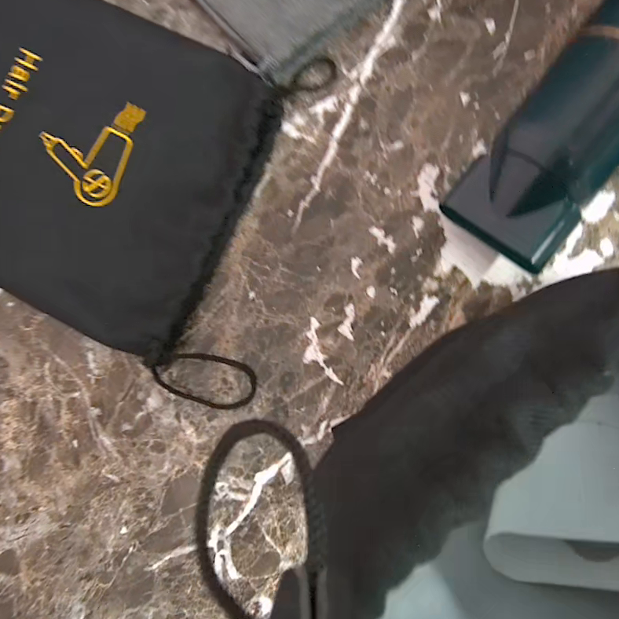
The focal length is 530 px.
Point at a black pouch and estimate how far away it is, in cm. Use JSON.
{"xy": [85, 159], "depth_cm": 36.8}
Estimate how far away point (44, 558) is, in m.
0.337
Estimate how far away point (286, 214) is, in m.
0.355
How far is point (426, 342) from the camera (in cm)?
33.2
